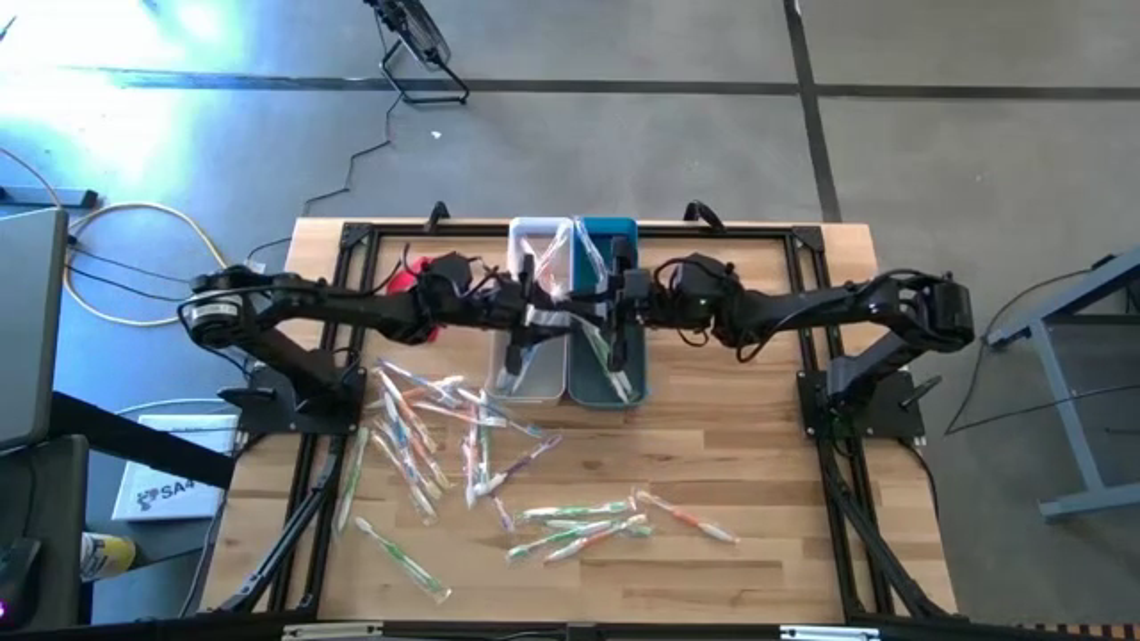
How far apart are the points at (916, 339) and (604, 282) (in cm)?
39.1
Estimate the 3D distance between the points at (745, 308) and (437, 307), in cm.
43.1
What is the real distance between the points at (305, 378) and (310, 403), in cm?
6.0
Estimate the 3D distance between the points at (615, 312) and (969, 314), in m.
0.43
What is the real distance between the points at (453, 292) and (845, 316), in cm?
50.6
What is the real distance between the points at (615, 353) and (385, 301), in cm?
33.5
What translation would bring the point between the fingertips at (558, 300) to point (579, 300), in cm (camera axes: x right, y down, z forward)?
3.0, 0.0, 0.5
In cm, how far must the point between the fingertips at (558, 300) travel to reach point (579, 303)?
3.2
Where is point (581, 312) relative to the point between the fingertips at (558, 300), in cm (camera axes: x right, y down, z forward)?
3.2, 1.7, -0.1
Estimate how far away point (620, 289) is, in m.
0.78
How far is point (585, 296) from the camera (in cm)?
78.9
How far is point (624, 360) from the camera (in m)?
0.74
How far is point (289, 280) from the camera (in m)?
0.71
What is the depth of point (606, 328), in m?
0.79
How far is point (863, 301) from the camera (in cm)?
69.1
